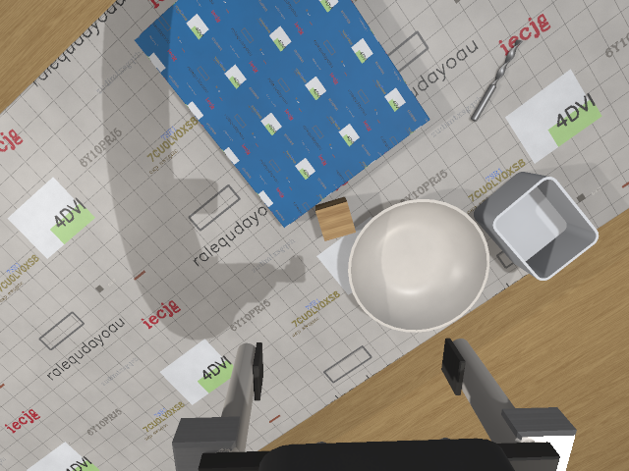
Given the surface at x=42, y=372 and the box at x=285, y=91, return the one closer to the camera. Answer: The box at x=285, y=91.
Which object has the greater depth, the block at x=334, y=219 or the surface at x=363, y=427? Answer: The surface at x=363, y=427.
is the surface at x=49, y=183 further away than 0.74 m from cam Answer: Nope.
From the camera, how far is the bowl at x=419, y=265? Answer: 0.451 m.
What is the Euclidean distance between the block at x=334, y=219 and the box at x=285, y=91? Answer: 0.136 m.
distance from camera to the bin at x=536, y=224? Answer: 0.438 m.
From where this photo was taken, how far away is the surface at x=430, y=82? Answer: 0.404 m.
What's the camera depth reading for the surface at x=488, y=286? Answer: 0.460 m.
